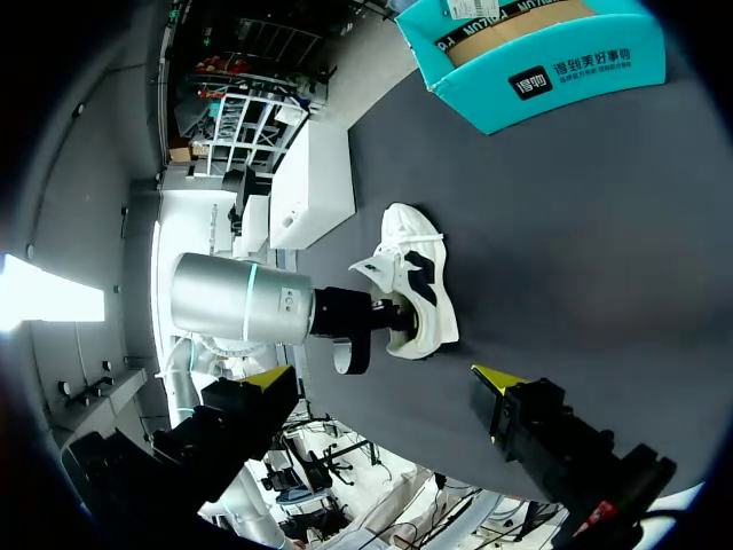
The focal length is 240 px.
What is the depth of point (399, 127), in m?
0.490
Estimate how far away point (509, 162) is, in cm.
30.9
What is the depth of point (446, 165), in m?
0.404
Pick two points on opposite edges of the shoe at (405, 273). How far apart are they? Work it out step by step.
Real span ≈ 25.1 cm
Edges: (382, 222), (439, 345)
Apparent span = √((439 − 382)² + (345 − 222)²) = 136 px
